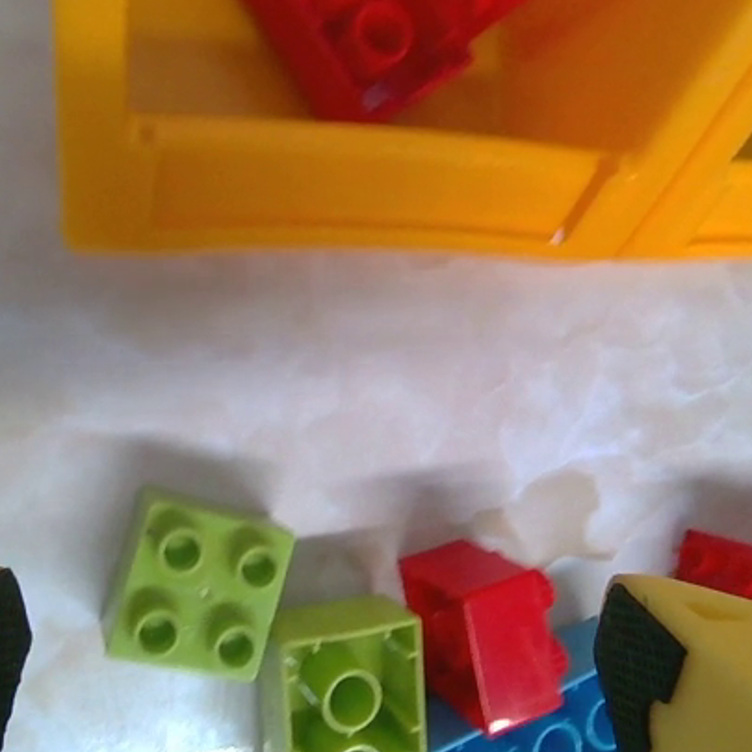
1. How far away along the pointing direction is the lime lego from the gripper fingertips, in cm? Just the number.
4.1
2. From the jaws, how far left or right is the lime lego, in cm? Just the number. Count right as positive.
-2.2
